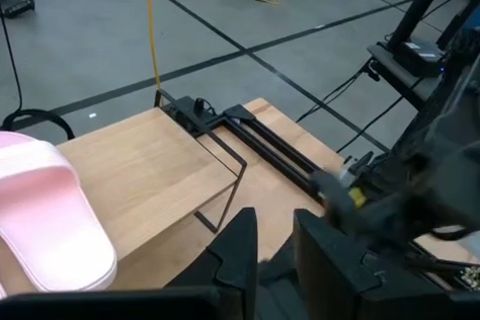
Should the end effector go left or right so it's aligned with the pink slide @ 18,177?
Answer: left
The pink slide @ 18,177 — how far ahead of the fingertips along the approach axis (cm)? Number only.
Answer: 21.4
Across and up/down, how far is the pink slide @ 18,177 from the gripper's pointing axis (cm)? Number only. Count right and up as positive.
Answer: (-24.6, -7.4)
